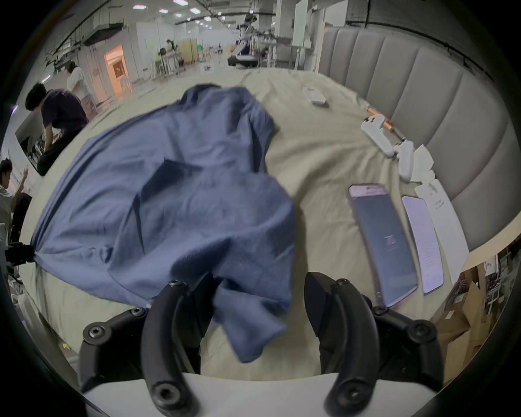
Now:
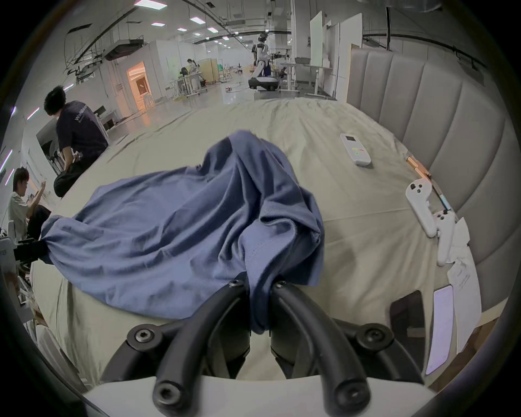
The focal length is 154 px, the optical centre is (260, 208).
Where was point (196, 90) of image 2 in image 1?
[174, 70]
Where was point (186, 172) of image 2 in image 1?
[168, 107]
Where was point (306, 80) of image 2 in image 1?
[287, 60]
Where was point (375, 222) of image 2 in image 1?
[326, 134]
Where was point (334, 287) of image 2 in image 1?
[285, 166]
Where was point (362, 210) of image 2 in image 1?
[313, 126]
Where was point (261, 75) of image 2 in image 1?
[241, 53]
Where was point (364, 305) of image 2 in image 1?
[318, 184]
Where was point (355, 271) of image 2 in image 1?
[305, 158]
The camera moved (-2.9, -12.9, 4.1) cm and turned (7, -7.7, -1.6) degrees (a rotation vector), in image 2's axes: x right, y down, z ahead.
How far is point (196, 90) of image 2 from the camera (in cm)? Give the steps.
Match in image 1: (174, 70)
Lens distortion: too large to triangulate
Estimated depth ~ 415.0 cm
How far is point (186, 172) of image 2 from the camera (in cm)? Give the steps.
Match in image 1: (168, 107)
Lens distortion: too large to triangulate
Estimated depth ~ 28.5 cm
